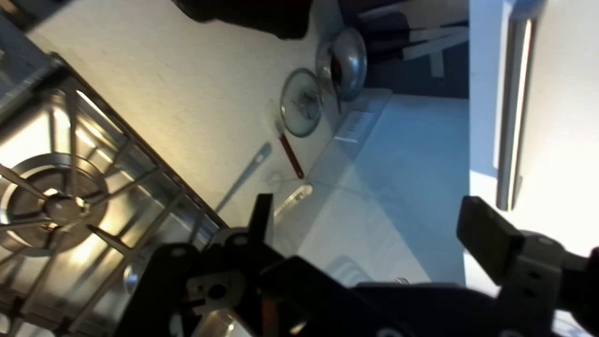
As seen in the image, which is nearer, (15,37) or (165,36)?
(15,37)

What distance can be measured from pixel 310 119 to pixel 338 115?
16.6 centimetres

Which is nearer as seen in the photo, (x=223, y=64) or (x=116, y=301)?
(x=116, y=301)

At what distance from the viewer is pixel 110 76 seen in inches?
20.31

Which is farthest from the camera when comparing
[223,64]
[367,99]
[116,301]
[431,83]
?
[367,99]

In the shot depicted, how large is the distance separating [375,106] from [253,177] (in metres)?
0.489

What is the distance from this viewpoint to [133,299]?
8.8 cm

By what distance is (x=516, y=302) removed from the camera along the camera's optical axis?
0.266 feet

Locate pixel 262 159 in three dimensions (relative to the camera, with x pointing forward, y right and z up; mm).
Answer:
(825, -95, 24)

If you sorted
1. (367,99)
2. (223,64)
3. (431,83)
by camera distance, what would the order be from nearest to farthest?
(223,64) < (431,83) < (367,99)

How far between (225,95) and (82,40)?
266 millimetres

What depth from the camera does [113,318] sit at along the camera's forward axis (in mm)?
586

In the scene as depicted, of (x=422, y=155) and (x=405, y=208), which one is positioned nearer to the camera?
(x=405, y=208)

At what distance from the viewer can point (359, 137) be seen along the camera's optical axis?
1016mm

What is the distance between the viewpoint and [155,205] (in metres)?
0.632

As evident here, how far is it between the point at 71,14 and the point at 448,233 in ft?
2.570

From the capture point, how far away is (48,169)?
478mm

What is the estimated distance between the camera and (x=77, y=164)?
1.682 feet

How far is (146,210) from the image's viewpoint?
0.622 m

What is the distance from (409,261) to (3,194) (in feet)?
2.336

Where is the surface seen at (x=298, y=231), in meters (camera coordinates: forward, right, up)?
(0.889, -0.009, -0.160)

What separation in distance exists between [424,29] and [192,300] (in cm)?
93.5

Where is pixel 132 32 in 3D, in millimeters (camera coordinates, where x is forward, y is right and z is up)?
(528, -261, 211)
